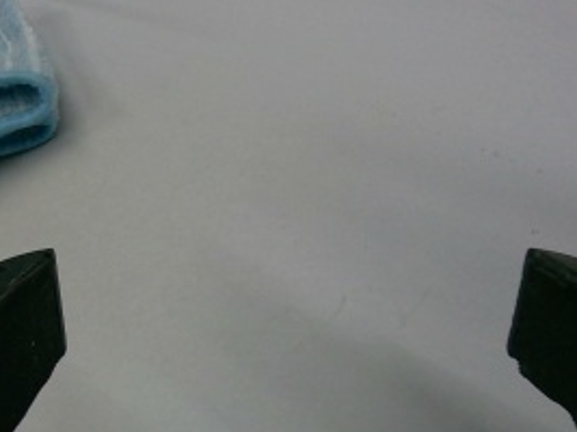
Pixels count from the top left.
Between the surface at column 29, row 93 and the surface at column 154, row 301, the one lying at greater depth is the surface at column 29, row 93.
From the lens, the surface at column 379, row 351 is about 13.9 cm away.
The camera sees the surface at column 346, row 368 at a depth of 13.7 cm.
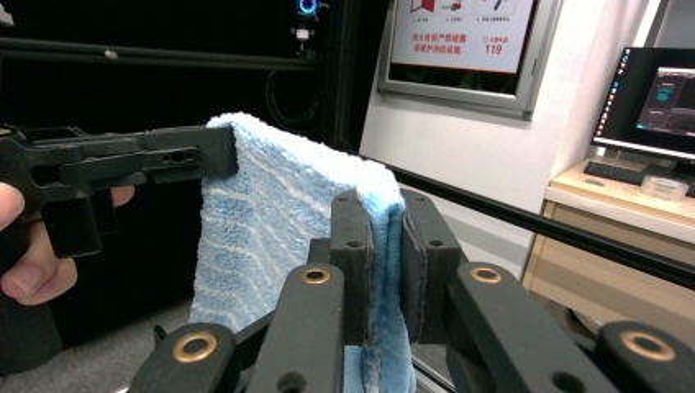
From the lens, the surface at column 572, row 295 is about 118.5 cm away.
The camera sees the surface at column 684, row 130 at a depth of 118.7 cm.
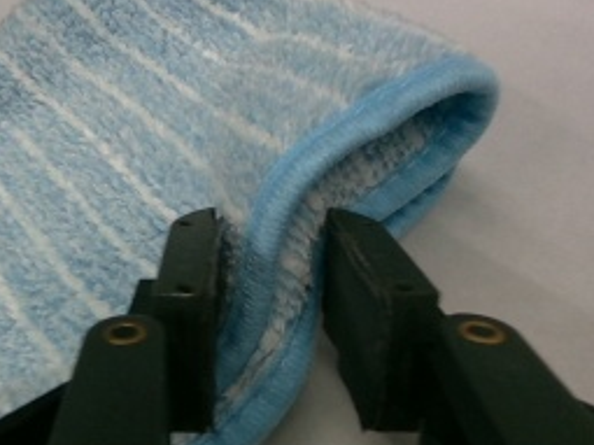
From the lens, the surface at column 331, row 154 is about 8.4 cm away.
The camera sees the surface at column 357, row 196 at a depth of 9.6 cm.
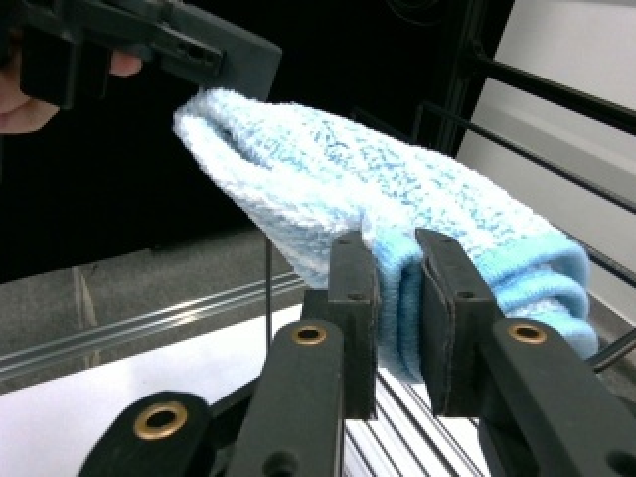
From the lens, the surface at column 549, row 96 is about 99.9 cm away.
The camera sees the surface at column 100, row 283 at a depth of 142.0 cm.
